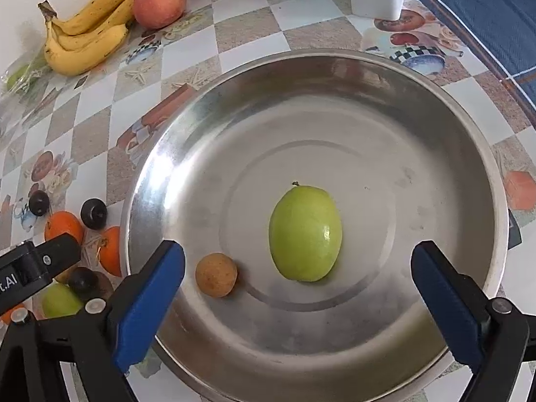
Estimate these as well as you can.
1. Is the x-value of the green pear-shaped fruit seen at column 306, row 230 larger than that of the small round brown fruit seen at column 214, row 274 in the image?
Yes.
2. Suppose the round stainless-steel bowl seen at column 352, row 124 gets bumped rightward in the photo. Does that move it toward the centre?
No.
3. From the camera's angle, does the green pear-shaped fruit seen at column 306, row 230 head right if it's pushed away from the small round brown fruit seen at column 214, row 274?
Yes.
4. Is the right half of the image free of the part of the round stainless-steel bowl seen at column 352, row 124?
No.
